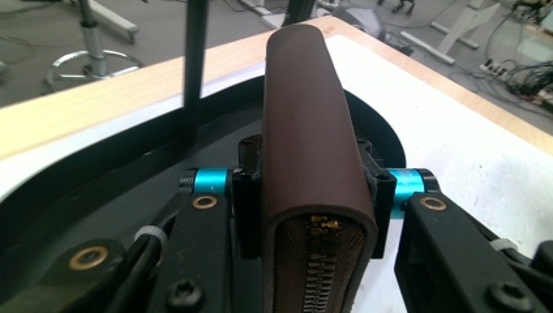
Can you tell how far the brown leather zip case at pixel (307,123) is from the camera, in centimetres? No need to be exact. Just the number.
9
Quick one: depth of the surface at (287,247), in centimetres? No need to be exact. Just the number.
8
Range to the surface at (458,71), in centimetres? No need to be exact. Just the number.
214
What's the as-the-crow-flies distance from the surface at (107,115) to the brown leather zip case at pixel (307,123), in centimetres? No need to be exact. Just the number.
22
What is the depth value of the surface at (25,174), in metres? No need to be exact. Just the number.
0.18
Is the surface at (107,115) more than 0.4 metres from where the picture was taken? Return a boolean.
false
